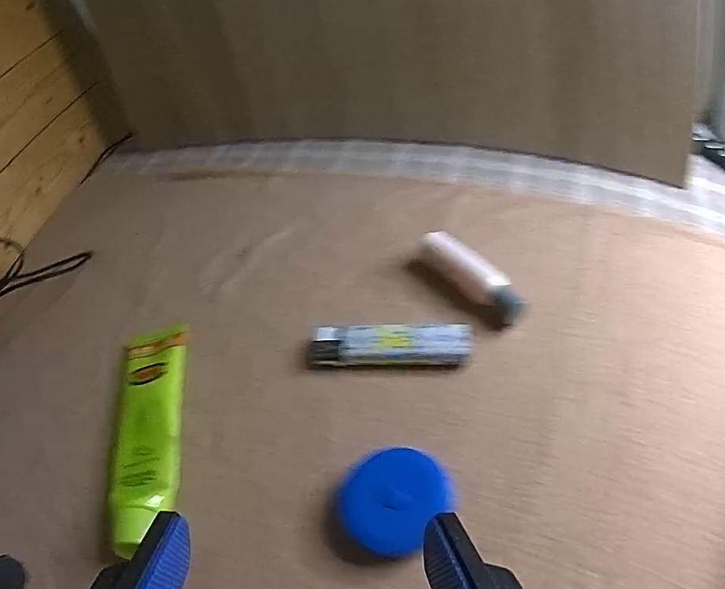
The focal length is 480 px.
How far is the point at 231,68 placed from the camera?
412mm

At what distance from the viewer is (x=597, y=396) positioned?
0.222 metres

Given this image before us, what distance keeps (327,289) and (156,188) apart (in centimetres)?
25.8

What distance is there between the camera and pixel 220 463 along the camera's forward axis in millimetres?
239

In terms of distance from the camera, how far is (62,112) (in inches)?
19.29

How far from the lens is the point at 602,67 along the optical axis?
289mm

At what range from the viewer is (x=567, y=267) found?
279 mm

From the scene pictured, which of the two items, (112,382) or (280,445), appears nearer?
(280,445)

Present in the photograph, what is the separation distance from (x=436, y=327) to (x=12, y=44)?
0.566 m

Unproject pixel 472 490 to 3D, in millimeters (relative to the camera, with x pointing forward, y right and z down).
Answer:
(205, 53, 87)

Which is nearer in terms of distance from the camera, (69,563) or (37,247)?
(69,563)

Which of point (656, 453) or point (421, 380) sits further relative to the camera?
point (421, 380)

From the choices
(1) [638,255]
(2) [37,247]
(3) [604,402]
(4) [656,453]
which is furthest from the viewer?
(2) [37,247]

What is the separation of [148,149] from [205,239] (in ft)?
0.782

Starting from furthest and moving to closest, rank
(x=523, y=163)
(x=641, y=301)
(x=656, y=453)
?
(x=523, y=163) > (x=641, y=301) > (x=656, y=453)

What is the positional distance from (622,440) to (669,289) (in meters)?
0.108

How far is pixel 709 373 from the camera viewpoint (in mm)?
214

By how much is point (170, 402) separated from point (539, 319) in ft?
0.708

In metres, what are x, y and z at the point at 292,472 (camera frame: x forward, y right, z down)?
(0.228, -0.035, 0.089)

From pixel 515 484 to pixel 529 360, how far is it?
6.8cm

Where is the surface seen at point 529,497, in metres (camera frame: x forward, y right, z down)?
(0.197, 0.079, 0.088)

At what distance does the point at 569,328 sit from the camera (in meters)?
0.251

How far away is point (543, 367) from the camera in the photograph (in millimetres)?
239
